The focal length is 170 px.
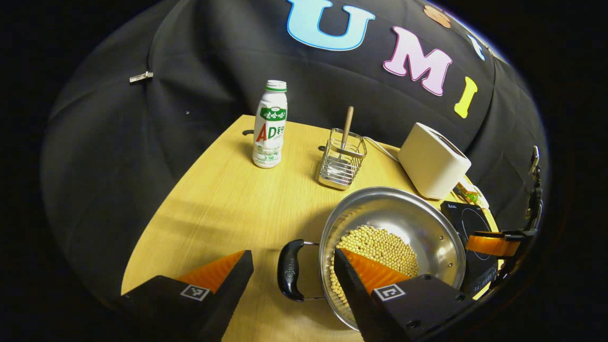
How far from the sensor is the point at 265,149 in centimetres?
32.9

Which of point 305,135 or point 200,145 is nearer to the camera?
point 305,135

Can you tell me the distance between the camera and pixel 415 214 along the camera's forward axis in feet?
0.874

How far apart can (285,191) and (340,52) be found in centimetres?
60.0

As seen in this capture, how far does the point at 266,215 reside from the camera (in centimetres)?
26.6

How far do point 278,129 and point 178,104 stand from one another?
0.516 meters

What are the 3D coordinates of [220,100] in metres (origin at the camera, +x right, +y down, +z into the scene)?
(-0.314, -0.309, 0.550)

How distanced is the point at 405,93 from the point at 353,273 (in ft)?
2.586

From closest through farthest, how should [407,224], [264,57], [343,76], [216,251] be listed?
1. [216,251]
2. [407,224]
3. [264,57]
4. [343,76]

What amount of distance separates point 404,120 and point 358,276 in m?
0.800

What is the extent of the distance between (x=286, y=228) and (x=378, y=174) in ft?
1.031

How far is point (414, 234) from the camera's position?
264 mm

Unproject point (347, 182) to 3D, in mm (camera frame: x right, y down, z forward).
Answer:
(88, 26, 343)

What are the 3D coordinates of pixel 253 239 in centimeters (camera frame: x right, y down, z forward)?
(-7.3, 11.3, 22.3)

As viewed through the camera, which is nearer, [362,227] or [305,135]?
[362,227]

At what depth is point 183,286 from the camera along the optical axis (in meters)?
0.059

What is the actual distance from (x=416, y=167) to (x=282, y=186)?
0.402 metres

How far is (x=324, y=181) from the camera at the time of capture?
34.8 centimetres

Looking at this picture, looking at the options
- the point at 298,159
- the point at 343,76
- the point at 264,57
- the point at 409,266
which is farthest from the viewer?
the point at 343,76

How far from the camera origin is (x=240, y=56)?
45.4 centimetres

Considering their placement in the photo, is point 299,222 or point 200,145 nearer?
point 299,222

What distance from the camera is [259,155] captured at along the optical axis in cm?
34.1

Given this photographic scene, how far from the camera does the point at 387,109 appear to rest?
645 millimetres
